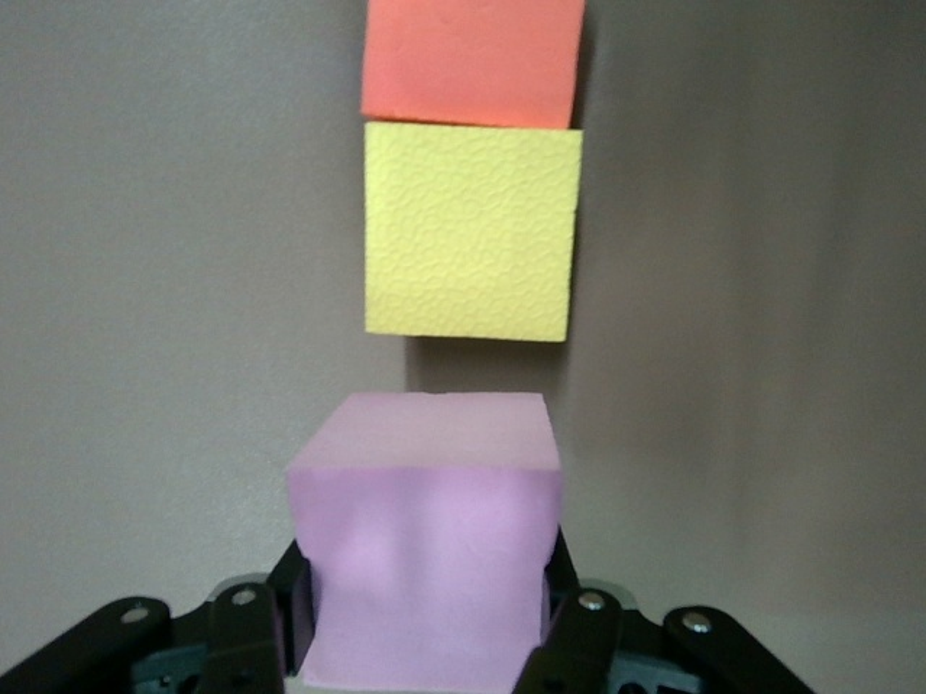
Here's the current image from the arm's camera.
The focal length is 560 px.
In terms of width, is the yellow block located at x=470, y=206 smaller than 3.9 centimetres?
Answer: No.
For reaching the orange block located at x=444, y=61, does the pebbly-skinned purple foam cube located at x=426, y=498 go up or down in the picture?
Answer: Up.
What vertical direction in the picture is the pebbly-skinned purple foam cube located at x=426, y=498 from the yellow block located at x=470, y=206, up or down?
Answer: Down.
